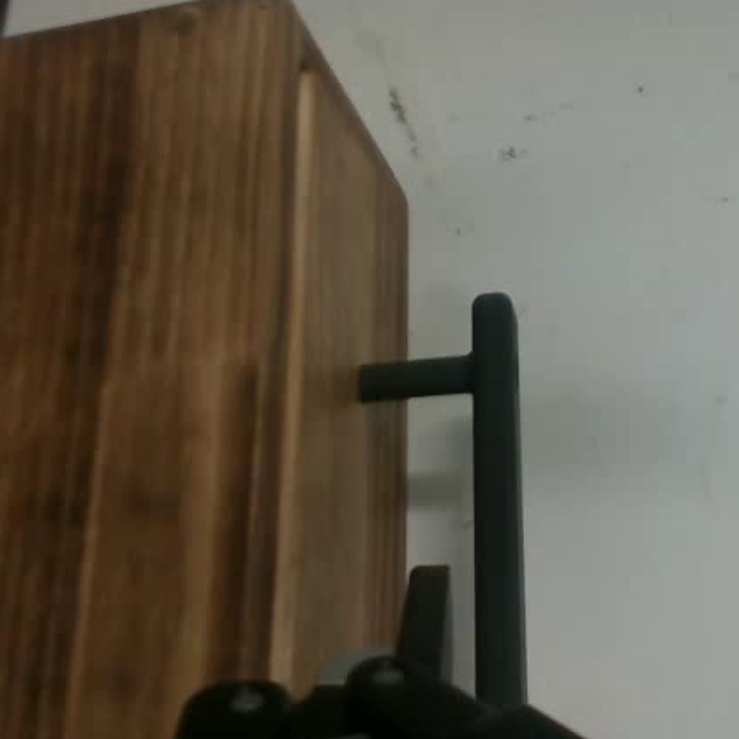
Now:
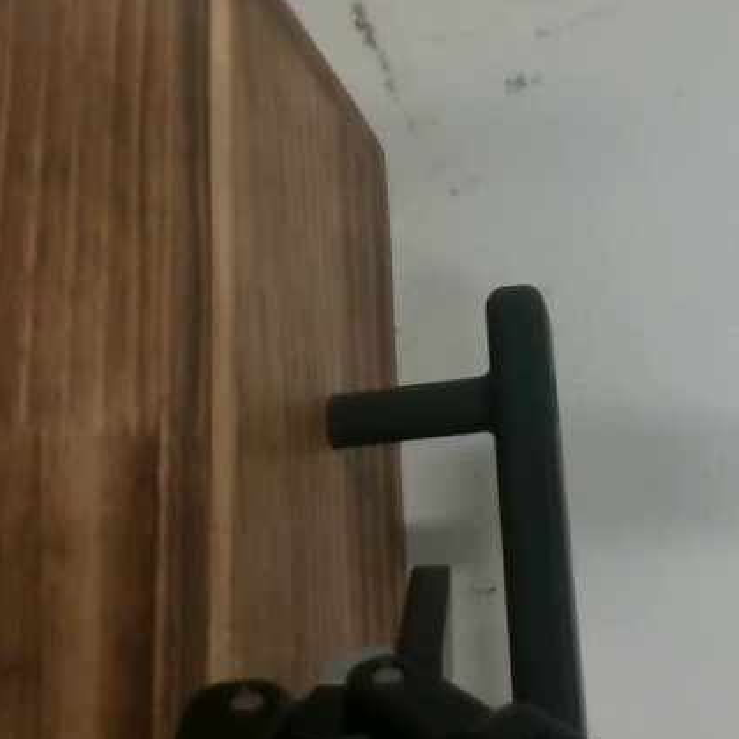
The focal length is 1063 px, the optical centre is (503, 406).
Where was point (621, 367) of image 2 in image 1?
[574, 365]
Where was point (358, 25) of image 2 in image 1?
[393, 106]
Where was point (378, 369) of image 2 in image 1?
[394, 354]
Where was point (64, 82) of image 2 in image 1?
[205, 145]
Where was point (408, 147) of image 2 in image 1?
[425, 198]
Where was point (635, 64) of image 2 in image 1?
[597, 145]
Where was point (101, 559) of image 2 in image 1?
[219, 441]
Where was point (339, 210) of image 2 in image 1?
[373, 240]
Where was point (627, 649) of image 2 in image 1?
[565, 568]
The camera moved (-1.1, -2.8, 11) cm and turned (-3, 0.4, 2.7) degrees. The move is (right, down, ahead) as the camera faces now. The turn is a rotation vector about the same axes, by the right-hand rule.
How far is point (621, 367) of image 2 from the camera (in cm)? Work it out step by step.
In image 1: (574, 365)
Lens distortion: small
With the camera's turn undone = (574, 365) rotated by (3, -0.4, -2.7) degrees = (563, 306)
Parallax in y = 306 - 367 = -61 px
Pixels from centre = 306 - 406 = -100 px
Depth = (focal length × move down - pixels from centre × move ahead) / parallax = (1063 × (-2.8) - (-100) × 11) / (-61) = (-2976.4 - (-1100)) / (-61) = -1876.4 / (-61) = 30.8 cm
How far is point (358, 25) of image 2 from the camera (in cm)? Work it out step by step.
In image 1: (393, 106)
Lens distortion: small
With the camera's turn undone = (393, 106) rotated by (3, -0.4, -2.7) degrees = (368, 51)
Parallax in y = 51 - 25 = 26 px
Pixels from centre = 51 - 406 = -355 px
Depth = (focal length × move down - pixels from centre × move ahead) / parallax = (1063 × (-2.8) - (-355) × 11) / 26 = (-2976.4 - (-3905)) / 26 = 928.6 / 26 = 35.7 cm
